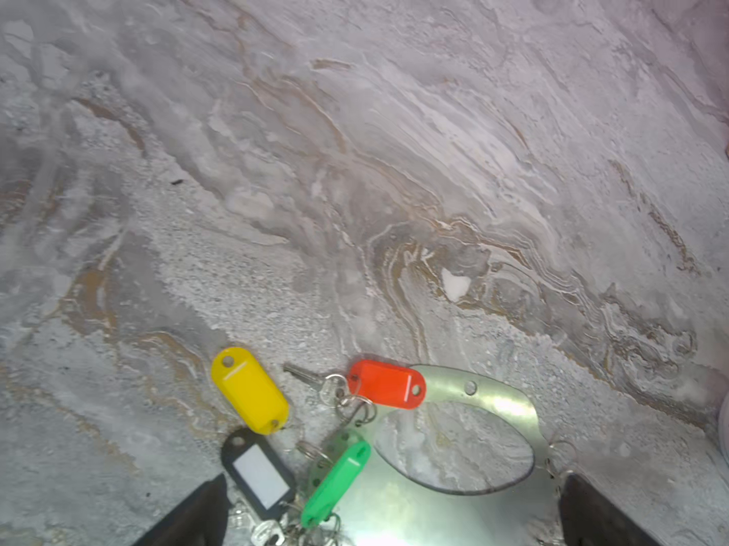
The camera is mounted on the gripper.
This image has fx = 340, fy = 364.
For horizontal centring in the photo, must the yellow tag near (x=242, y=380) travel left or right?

right

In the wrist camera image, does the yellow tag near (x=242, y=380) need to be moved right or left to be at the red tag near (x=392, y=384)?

right

